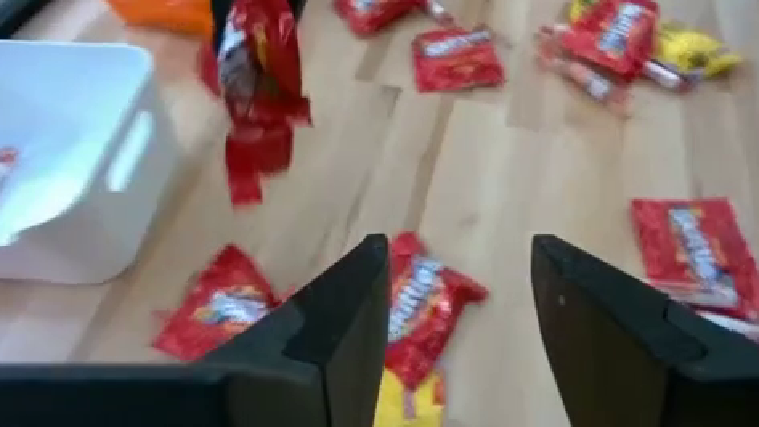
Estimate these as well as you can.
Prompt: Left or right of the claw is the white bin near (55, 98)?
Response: Left

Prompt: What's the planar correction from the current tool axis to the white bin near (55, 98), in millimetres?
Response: 270 mm left, 26 mm down

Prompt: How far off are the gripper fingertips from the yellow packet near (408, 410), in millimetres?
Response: About 197 mm

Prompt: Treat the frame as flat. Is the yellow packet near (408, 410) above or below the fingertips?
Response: Below

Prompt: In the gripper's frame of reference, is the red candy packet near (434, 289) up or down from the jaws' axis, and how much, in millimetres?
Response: 120 mm down

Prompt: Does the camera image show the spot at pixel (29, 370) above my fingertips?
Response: No

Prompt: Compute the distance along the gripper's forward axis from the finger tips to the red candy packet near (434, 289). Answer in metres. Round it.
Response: About 0.17 m

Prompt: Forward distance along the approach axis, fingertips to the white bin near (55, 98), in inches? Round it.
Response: About 10 in

